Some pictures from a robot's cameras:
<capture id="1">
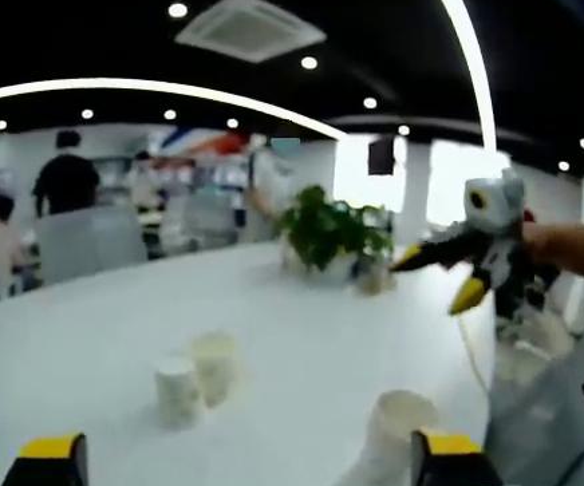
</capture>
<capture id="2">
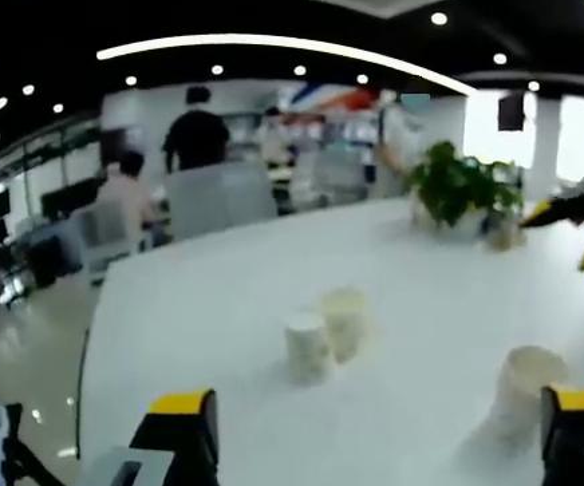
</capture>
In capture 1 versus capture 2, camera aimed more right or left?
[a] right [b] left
a
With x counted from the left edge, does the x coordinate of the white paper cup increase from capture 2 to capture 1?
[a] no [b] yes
a
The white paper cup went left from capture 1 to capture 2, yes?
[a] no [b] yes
a
